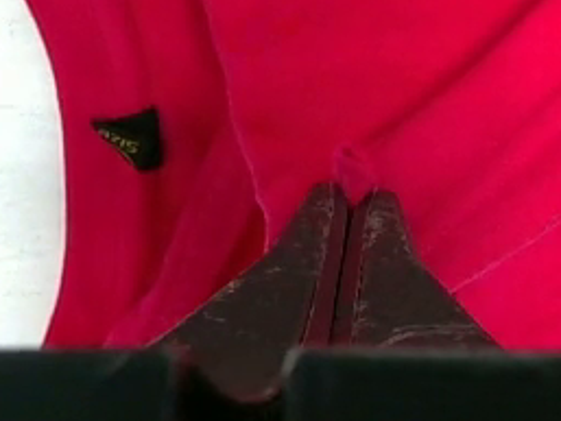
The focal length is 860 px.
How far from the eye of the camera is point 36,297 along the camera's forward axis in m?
0.255

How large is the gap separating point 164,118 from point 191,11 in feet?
0.096

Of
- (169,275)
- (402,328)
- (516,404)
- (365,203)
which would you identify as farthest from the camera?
(169,275)

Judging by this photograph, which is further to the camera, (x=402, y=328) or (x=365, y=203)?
(x=365, y=203)

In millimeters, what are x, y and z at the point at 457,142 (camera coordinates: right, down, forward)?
(42, -16, 202)

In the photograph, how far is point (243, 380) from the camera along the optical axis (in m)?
0.072

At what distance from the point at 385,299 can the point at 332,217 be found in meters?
0.034

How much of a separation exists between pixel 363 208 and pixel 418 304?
0.042 meters

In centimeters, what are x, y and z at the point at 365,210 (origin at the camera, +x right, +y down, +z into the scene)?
(1.3, 0.0, 13.1)

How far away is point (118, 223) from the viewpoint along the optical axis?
0.240 meters

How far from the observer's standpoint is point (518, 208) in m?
0.205

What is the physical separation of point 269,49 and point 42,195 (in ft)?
0.253

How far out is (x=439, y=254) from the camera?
20.5 centimetres

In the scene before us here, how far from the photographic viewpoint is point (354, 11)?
20.6 cm

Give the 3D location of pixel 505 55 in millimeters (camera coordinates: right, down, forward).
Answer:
(55, -38, 201)

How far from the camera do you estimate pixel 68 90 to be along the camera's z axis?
22.4cm

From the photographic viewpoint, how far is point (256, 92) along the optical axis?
21.2 cm

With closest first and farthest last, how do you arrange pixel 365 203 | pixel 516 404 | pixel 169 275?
pixel 516 404, pixel 365 203, pixel 169 275

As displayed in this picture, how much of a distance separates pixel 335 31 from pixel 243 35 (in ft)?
0.074

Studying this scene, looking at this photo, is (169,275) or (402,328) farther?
(169,275)

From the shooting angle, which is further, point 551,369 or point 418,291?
point 418,291

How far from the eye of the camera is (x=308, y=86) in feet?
0.689
